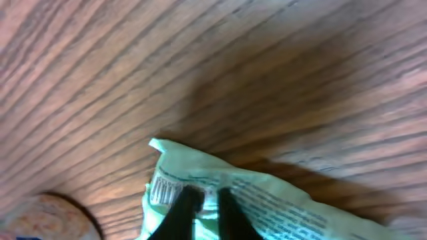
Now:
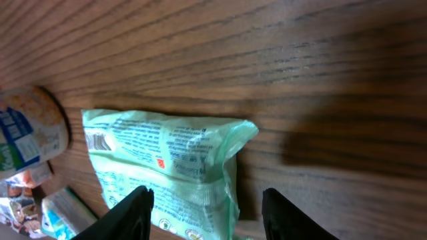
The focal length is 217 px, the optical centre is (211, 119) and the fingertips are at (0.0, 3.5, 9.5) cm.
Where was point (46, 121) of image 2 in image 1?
[72, 235]
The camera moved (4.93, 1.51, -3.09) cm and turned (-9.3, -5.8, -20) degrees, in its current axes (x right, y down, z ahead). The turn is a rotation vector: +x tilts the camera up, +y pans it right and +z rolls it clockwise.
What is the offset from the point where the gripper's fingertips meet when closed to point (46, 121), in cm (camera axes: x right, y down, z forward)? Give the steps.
Same point in image 1: (72, 235)
Lens distortion: small
Without the rotation = (72, 235) rotated by (9.3, 5.8, 20) degrees = (85, 145)
Shift in x = 85 - 46 = 39 px
Pixels from centre = 85 - 211 = -126 px
Depth = (focal length * move right - pixels from centre * move ahead) / shift = (217 * 4.93 - (-126) * (-3.09)) / 39 = (1069.81 - 389.34) / 39 = 680.47 / 39 = 17.4 cm
Right of the camera ≈ -13.4 cm
Down from the camera ≈ 0.2 cm
From the fingertips = (right, down, depth) - fingertips = (-13.4, 0.2, 17.4) - (0.0, 3.5, 9.5) = (-13.4, -3.3, 7.9) cm
Between the fingers? no
